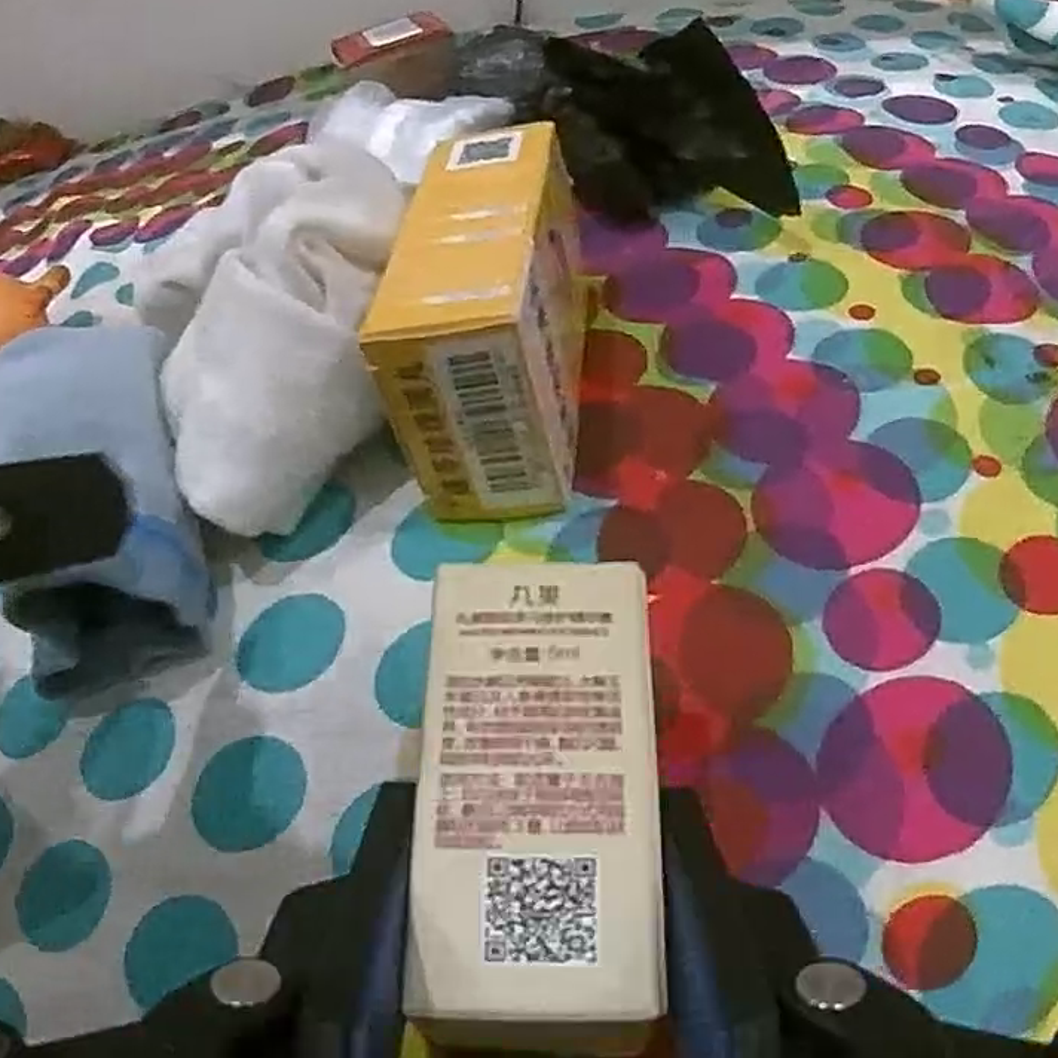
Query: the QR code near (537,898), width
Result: 1.3 cm
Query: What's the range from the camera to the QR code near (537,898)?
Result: 9.9 cm
